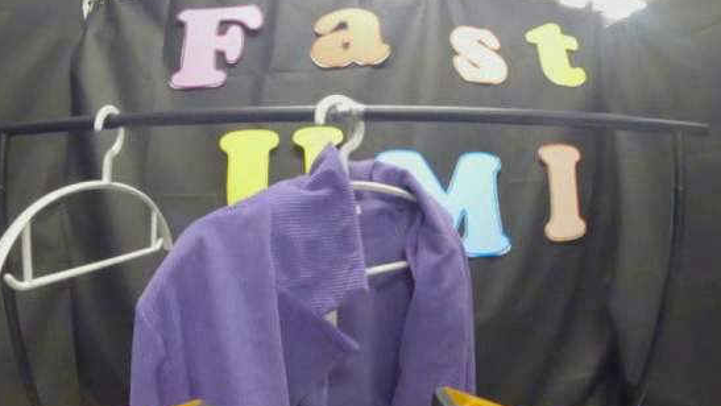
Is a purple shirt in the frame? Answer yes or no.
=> yes
